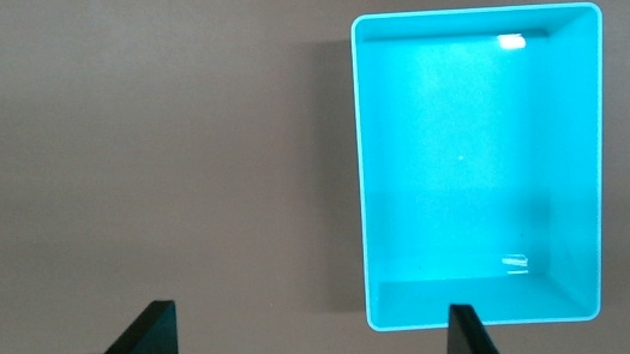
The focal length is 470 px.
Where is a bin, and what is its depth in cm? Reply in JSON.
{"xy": [477, 13], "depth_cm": 42.7}
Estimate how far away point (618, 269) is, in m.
0.564
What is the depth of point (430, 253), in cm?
56.5
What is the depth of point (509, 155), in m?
0.548
